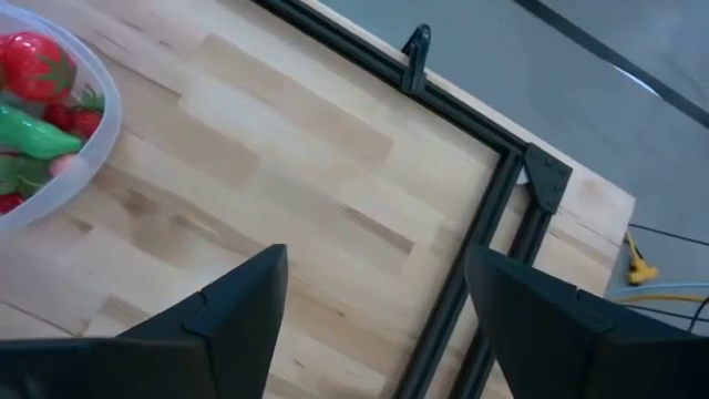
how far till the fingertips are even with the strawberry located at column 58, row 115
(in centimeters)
21.1 centimeters
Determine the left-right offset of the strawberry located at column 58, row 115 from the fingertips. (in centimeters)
left: 26.1 centimeters
